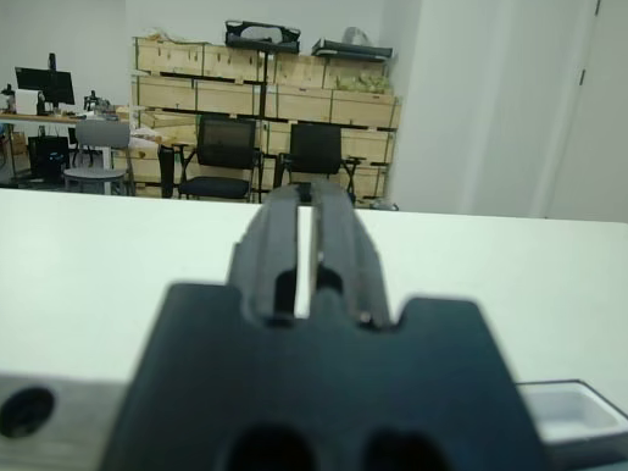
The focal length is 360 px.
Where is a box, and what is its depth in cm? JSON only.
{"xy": [576, 417], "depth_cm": 23.0}
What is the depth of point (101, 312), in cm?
31.6
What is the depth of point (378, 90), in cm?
313.8
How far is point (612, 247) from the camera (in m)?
0.60
